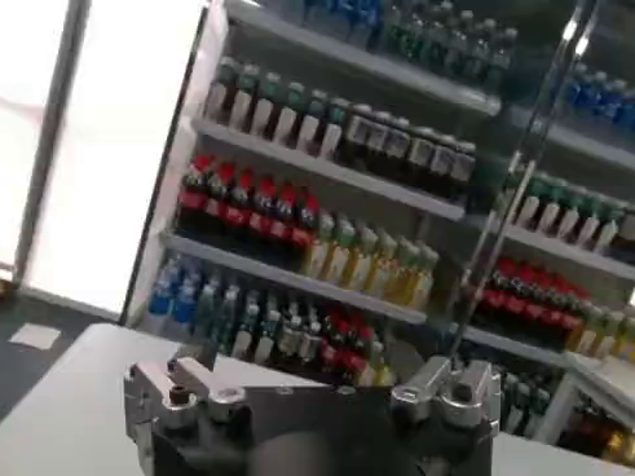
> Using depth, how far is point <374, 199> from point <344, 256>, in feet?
1.3 feet
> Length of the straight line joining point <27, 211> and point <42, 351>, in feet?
2.0 feet
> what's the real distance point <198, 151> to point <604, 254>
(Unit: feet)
4.8 feet
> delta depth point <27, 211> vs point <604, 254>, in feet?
0.8 feet
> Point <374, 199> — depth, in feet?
5.5 feet
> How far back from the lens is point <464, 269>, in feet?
4.3 feet
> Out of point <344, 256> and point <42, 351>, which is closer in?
Point <344, 256>
